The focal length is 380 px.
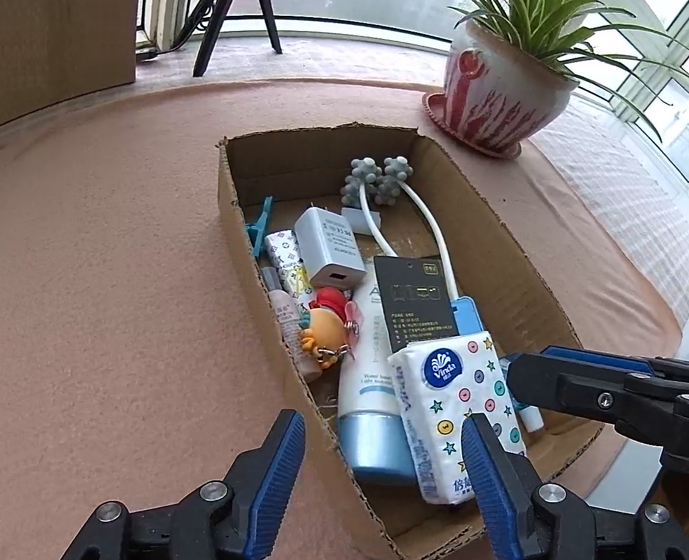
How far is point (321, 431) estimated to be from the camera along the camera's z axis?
0.454 ft

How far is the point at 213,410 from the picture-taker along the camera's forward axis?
18.8 centimetres

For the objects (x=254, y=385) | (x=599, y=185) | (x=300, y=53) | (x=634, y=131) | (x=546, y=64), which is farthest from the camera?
(x=634, y=131)

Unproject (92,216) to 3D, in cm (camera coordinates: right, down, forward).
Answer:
(-19.4, -5.3, 23.7)

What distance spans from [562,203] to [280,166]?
0.377 meters

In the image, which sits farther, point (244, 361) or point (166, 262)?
point (166, 262)

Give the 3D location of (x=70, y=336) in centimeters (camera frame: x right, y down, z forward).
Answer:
(-17.2, 2.9, 18.5)

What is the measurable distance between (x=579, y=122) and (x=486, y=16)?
0.602 metres

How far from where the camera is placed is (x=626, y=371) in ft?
0.300

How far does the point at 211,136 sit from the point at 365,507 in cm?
32.3

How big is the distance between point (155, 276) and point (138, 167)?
4.70 inches

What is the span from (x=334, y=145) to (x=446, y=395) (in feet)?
0.643

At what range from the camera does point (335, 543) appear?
0.526ft

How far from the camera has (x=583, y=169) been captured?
0.551 meters

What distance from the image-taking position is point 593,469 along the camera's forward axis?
221mm

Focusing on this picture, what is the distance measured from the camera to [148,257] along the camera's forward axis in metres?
0.232

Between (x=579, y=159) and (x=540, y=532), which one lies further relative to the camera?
(x=579, y=159)

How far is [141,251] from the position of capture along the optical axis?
233mm

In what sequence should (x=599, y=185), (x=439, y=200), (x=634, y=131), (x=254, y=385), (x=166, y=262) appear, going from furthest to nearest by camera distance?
(x=634, y=131) > (x=599, y=185) > (x=439, y=200) > (x=166, y=262) > (x=254, y=385)

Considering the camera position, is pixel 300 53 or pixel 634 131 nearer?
pixel 300 53

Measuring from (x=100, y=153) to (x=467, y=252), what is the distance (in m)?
0.333

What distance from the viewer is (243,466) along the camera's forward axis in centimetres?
8.5

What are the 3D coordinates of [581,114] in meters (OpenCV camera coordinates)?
(0.644, -0.490, 0.823)
